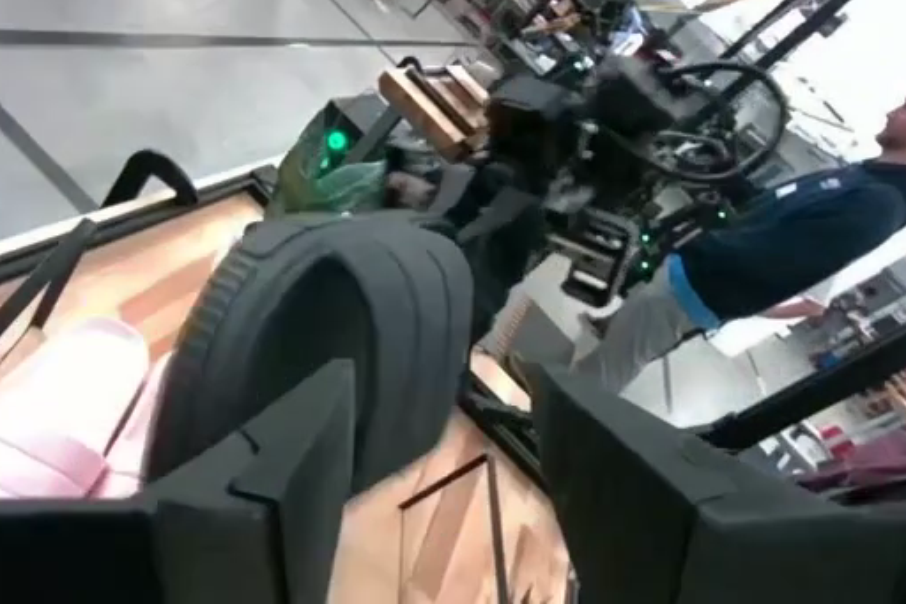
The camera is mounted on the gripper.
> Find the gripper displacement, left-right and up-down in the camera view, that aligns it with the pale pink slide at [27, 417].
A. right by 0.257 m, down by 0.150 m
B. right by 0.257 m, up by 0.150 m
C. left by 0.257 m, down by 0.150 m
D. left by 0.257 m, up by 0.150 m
C. left by 0.257 m, down by 0.150 m
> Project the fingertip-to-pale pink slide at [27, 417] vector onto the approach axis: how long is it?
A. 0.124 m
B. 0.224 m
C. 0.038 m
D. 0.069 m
B. 0.224 m
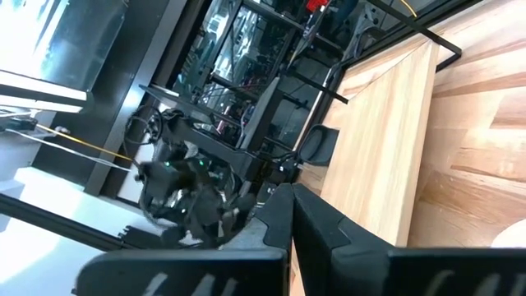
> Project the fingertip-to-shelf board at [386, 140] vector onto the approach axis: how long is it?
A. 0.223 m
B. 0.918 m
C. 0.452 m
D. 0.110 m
A. 0.223 m
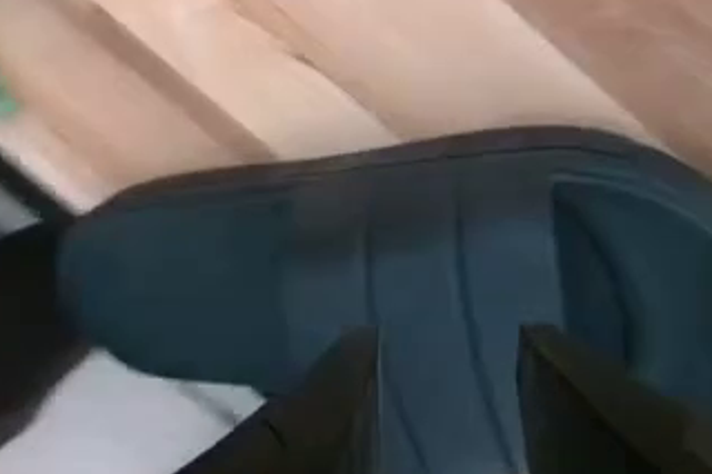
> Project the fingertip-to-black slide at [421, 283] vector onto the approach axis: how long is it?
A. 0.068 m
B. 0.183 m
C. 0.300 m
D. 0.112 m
A. 0.068 m
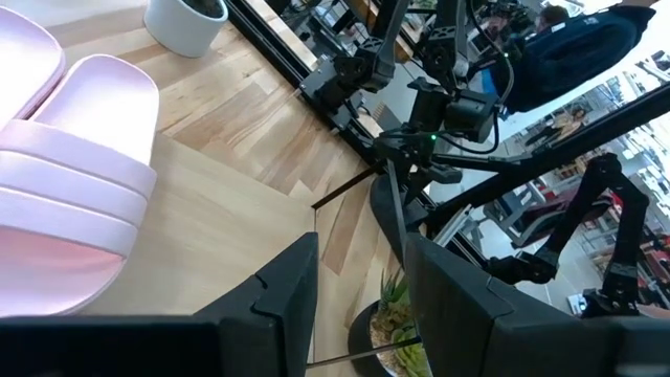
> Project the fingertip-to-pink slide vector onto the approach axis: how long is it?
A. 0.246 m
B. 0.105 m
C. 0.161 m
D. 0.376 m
B. 0.105 m
